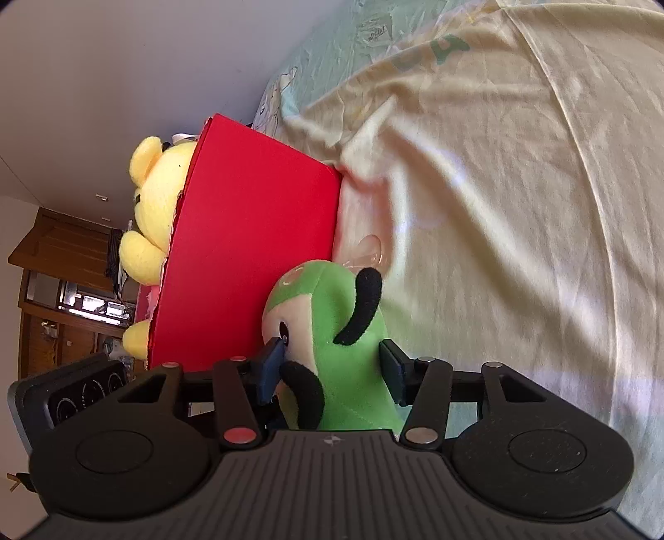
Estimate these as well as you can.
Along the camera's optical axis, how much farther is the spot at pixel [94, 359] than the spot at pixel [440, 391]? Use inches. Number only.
2.4

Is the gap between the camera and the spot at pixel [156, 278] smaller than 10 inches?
Yes.

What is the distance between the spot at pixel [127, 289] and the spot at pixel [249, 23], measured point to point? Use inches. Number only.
47.5

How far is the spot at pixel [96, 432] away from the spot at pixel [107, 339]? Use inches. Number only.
119.2

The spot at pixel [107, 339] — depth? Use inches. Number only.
87.3

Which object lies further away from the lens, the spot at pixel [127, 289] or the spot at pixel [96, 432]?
spot at pixel [127, 289]

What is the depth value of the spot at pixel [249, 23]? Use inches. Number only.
18.0

